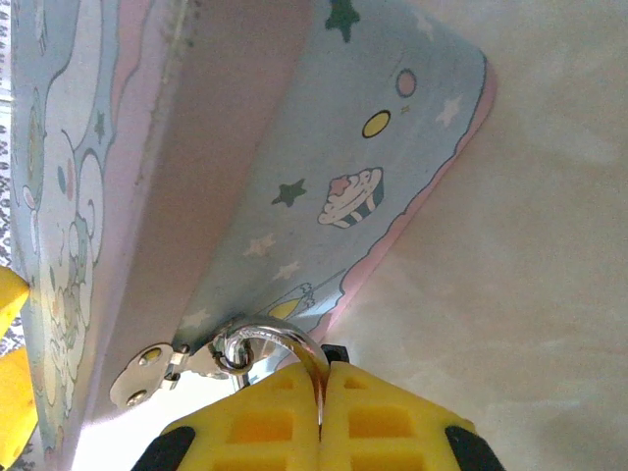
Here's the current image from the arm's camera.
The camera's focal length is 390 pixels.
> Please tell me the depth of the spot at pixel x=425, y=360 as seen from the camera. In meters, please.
0.105 m
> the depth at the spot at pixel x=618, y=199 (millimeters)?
72 mm
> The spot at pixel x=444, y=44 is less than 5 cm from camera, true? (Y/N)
N
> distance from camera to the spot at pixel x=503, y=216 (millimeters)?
88 mm
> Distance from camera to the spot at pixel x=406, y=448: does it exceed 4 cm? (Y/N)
Y
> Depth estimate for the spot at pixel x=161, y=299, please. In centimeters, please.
7.0 cm
